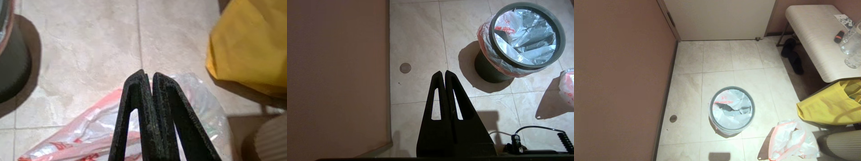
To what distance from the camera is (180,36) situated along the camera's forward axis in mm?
838

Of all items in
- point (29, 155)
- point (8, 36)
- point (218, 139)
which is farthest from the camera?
point (218, 139)

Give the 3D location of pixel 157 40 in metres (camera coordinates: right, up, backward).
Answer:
(0.034, 0.103, -0.831)

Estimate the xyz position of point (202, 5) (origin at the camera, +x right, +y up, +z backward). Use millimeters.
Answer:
(154, 196, -868)

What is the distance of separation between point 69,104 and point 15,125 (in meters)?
0.132

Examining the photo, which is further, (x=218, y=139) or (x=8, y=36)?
(x=218, y=139)

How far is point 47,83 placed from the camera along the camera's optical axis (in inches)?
30.54

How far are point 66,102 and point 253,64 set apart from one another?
1.392 feet

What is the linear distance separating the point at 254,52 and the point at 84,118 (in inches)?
14.02

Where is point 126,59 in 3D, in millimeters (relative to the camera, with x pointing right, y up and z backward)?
(-42, 53, -808)

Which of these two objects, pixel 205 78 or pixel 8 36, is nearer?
pixel 8 36

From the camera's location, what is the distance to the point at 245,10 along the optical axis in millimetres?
631

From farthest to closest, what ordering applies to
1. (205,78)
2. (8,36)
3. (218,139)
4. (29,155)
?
(205,78)
(218,139)
(8,36)
(29,155)

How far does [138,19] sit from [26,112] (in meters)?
0.362

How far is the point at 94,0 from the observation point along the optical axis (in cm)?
85.2

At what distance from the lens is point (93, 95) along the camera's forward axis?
30.40 inches

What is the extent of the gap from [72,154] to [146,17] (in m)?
0.473

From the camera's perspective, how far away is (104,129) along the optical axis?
617mm

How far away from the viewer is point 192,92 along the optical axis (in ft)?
2.224

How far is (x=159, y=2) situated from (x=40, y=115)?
1.378 feet

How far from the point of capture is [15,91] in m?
0.742

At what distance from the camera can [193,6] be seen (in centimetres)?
86.6
